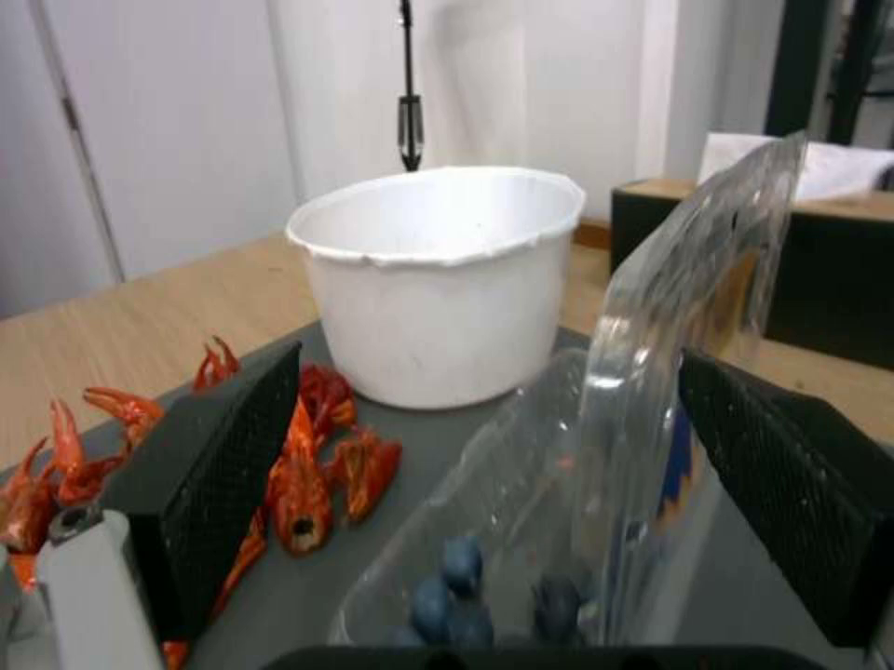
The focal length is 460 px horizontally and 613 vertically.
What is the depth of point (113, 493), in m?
0.073
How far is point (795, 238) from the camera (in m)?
0.321
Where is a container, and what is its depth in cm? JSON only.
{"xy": [436, 266], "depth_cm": 25.8}
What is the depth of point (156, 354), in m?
0.427
